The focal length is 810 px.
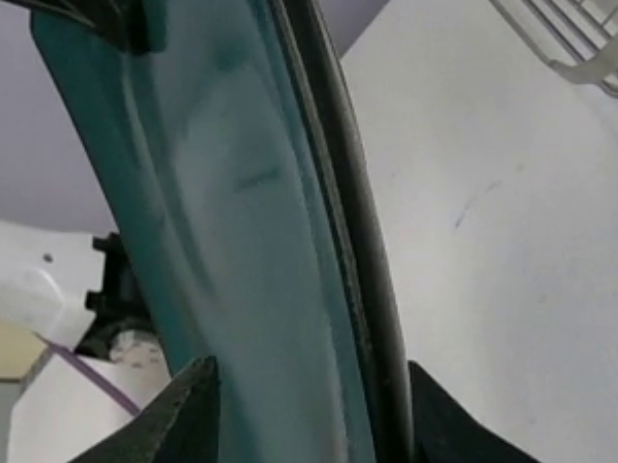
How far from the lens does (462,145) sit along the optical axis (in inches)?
21.76

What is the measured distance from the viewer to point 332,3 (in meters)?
0.747

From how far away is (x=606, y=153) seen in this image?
0.449 metres

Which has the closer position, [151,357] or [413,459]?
[413,459]

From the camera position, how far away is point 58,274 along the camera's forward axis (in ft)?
1.709

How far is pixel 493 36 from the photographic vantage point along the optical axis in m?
0.569

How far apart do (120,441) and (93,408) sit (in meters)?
0.852

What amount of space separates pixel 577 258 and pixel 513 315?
0.050m

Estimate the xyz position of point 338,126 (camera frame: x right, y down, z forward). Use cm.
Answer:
(0.4, -1.3, 10.4)

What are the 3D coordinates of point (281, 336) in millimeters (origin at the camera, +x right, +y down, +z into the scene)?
(-5, 20, 151)

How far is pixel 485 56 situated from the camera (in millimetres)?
567

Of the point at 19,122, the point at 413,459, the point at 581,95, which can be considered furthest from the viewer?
the point at 19,122

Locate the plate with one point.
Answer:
[198,143]

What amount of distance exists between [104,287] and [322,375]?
0.422 metres

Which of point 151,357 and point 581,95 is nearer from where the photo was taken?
point 581,95

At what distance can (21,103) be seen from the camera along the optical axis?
767 mm

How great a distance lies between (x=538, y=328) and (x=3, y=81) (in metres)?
0.546

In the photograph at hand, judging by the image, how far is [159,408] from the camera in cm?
11.4
